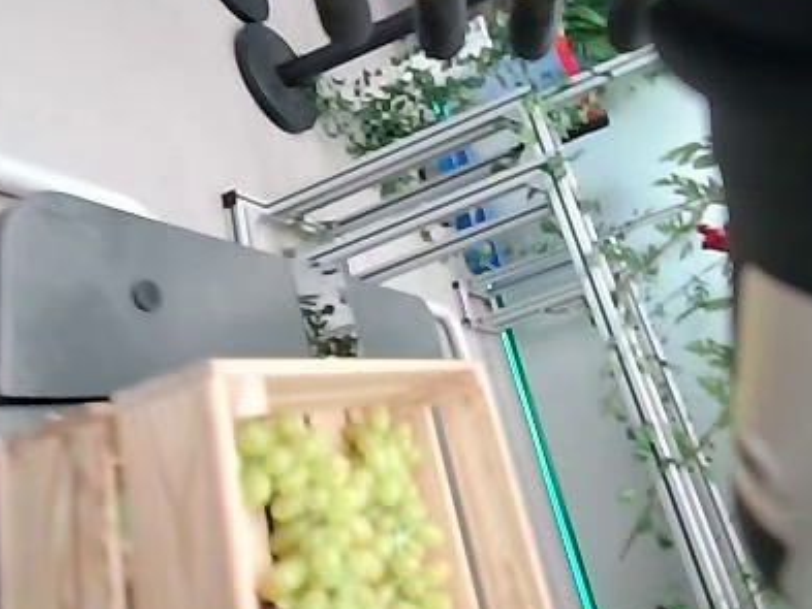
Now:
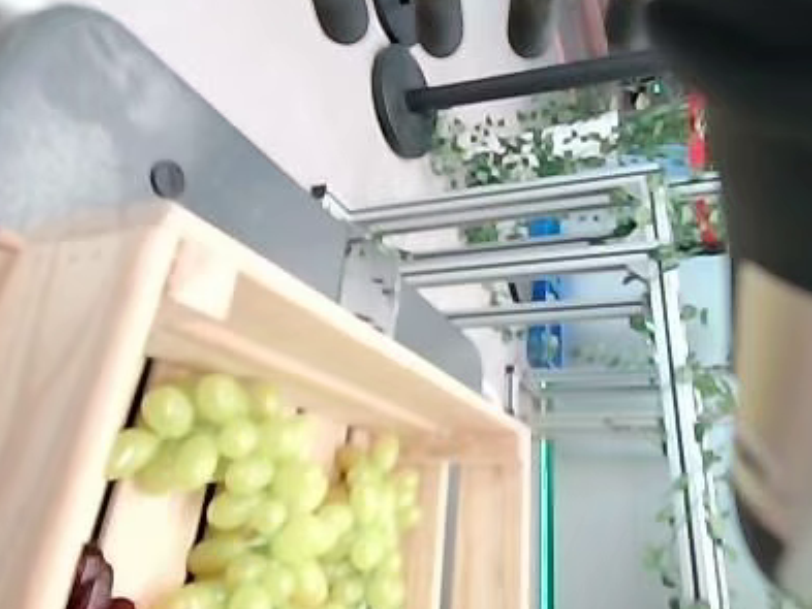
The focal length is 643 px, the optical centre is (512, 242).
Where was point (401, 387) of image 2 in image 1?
[377, 383]
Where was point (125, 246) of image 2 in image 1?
[195, 396]
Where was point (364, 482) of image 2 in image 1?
[371, 446]
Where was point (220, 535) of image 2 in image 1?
[286, 524]
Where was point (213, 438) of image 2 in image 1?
[261, 466]
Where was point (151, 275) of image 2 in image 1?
[216, 410]
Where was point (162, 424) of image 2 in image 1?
hidden
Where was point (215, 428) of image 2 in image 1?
[259, 459]
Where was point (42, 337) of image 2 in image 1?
[164, 465]
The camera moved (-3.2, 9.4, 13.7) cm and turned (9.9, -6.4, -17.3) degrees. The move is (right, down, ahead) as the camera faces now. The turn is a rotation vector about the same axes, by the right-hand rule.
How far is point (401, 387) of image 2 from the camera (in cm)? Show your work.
Same point in image 1: (377, 383)
Lens distortion: small
Corrected for the turn = (377, 383) rotated by (-9.9, 6.4, 17.3) degrees = (391, 461)
Disparity in y = 461 - 387 = 74 px
Pixels from centre = 461 - 242 = 219 px
Depth = (focal length × move down - pixels from centre × move ahead) / disparity = (643 × 9.4 - 219 × 13.7) / 74 = (6044.2 - 3000.3) / 74 = 3043.9 / 74 = 41.1 cm
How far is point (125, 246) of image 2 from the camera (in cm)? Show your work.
Same point in image 1: (195, 396)
Lens distortion: small
Corrected for the turn = (195, 396) rotated by (-9.9, 6.4, 17.3) degrees = (221, 414)
Disparity in y = 414 - 246 = 168 px
Pixels from centre = 414 - 242 = 172 px
Depth = (focal length × move down - pixels from centre × move ahead) / disparity = (643 × 9.4 - 172 × 13.7) / 168 = (6044.2 - 2356.4) / 168 = 3687.8 / 168 = 22.0 cm
